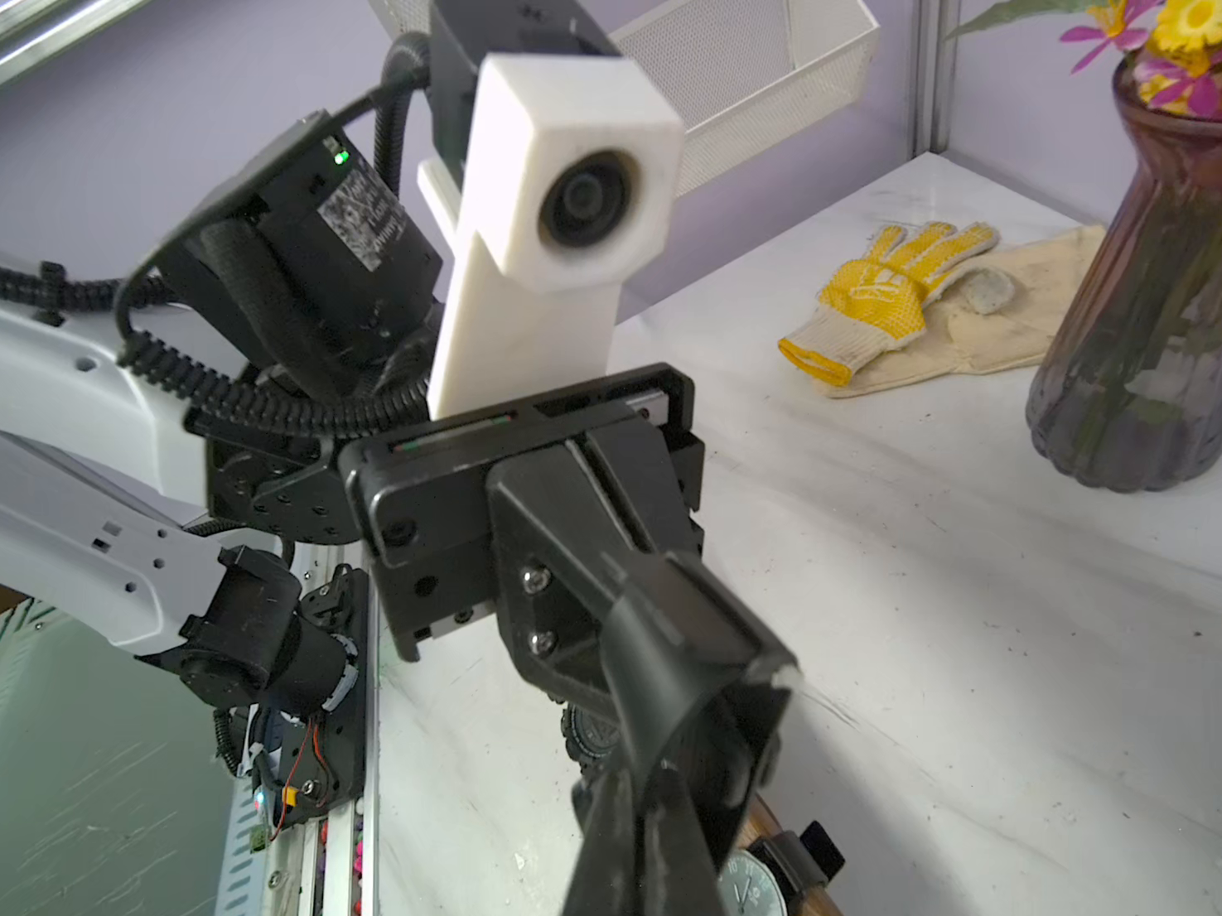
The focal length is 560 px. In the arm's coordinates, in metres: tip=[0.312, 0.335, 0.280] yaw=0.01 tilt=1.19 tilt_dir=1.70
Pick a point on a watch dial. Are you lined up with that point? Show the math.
Watch dial: pixel (752, 899)
Going straight down, the gripper lands at: (759, 913)
Gap right in the picture ≈ -0.003 m
Gap up in the picture ≈ 0.005 m
Picture right, in the arm's axes = (cos(yaw), sin(yaw)) = (cos(0.01), sin(0.01)) = (1.000, 0.010)
Picture up, in the arm's axes = (-sin(yaw), cos(yaw)) = (-0.010, 1.000)
Move = gap right * picture right + gap up * picture up = -0.003 * (1.000, 0.010) + 0.005 * (-0.010, 1.000) = (-0.003, 0.005) m
Target = tip + move = (0.312, 0.335) + (-0.003, 0.005) = (0.309, 0.340) m
Length of the move = sqrt((-0.003)^2 + 0.005^2) = 0.006 m
Lined up (within 0.02 m)? 0.006 < 0.02, so yes
